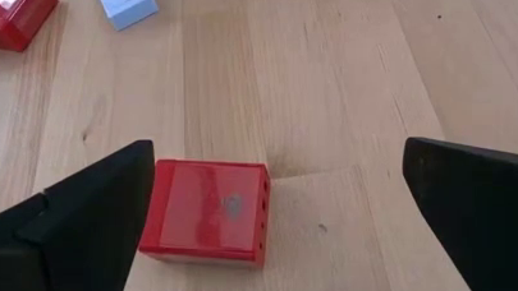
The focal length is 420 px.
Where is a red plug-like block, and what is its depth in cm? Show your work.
Location: (205, 227)
Opposite edges: (201, 261), (209, 162)
Apparent size = √((209 - 201)² + (261 - 162)²) = 99 px
True size ≈ 4.5 cm
Depth = focal length × true size / apparent size = 420 × 4.5 / 99 = 19.1 cm
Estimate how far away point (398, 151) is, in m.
0.218
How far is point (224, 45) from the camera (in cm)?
27.8
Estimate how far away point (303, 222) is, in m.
0.207
